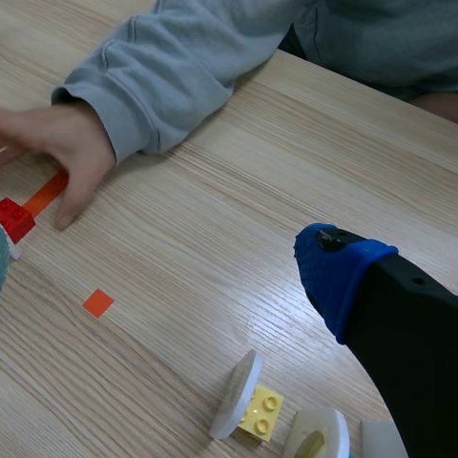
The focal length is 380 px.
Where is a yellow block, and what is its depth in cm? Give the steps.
Location: (260, 417)
Endpoints: (253, 434), (272, 391)
Size in the image = sqrt((272 - 253)^2 + (434 - 391)^2) = 47 px
Physical size ≈ 3.2 cm
Distance from the camera = focal length * physical size / size in the image = 380 * 3.2 / 47 = 25.9 cm
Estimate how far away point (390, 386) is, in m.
0.082
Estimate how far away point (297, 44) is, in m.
0.510
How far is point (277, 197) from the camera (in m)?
0.371
